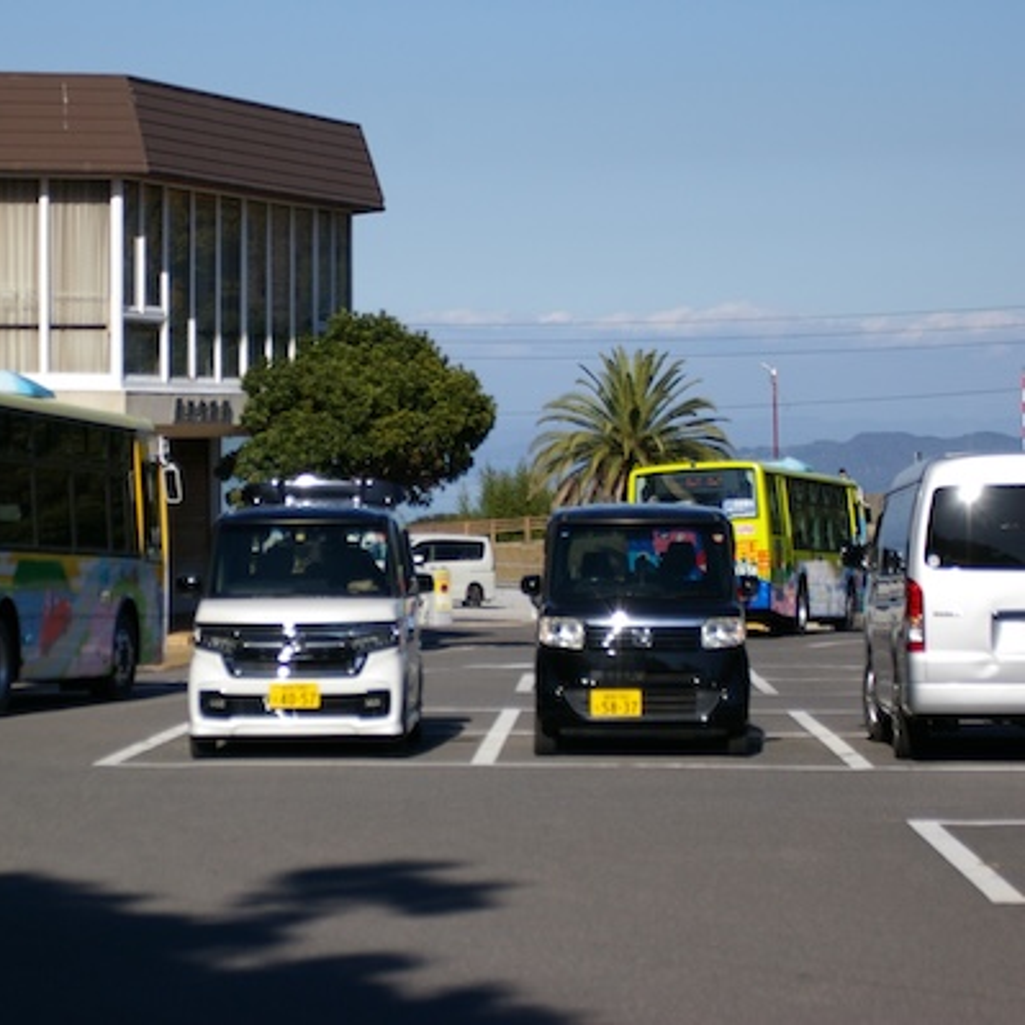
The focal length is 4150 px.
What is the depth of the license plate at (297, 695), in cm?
2730.0
